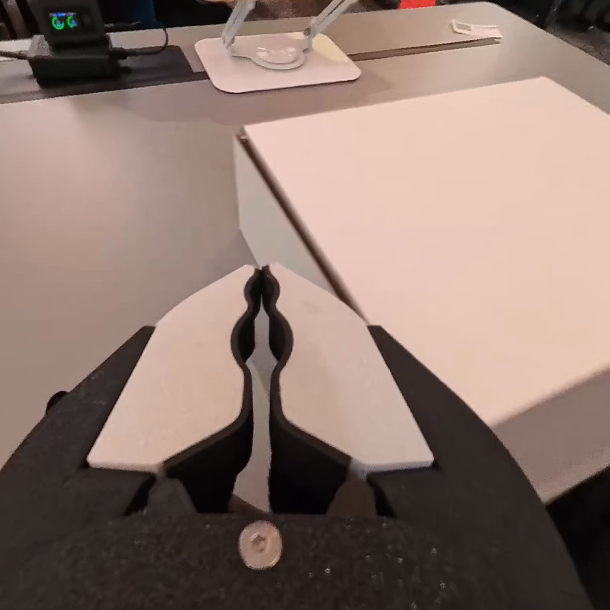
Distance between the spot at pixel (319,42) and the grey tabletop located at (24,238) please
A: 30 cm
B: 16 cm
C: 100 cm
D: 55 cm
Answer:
D: 55 cm
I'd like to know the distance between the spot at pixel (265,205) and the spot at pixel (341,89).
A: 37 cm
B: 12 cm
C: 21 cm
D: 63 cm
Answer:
A: 37 cm
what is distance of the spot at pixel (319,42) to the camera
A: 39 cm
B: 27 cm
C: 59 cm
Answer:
C: 59 cm
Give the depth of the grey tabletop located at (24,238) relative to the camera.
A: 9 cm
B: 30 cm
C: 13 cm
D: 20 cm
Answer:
B: 30 cm
